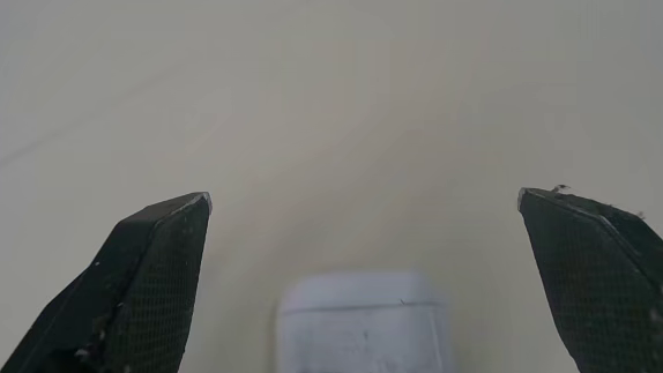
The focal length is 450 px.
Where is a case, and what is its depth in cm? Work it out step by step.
Position in the image: (362, 362)
Endpoints: (273, 354), (451, 344)
Size in pixels = √((451 - 273)² + (354 - 344)²) = 178 px
True size ≈ 5.2 cm
Distance from the camera = focal length · true size / size in pixels = 450 · 5.2 / 178 = 13.1 cm
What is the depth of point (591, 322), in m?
0.074
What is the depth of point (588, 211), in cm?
7.6
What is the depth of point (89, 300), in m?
0.061
